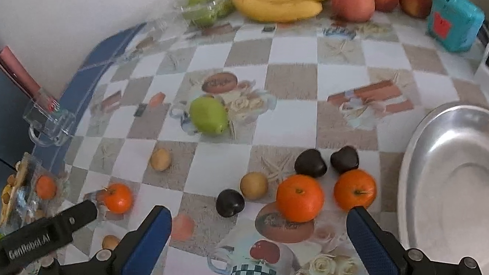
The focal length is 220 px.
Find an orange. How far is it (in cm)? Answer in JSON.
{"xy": [300, 193], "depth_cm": 16.9}
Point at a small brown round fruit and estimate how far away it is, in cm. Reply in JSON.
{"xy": [253, 184], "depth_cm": 19.5}
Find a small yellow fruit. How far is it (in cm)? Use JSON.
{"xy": [111, 241], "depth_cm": 19.8}
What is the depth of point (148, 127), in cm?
29.2
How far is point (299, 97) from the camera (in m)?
0.254
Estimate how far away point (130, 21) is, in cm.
51.9
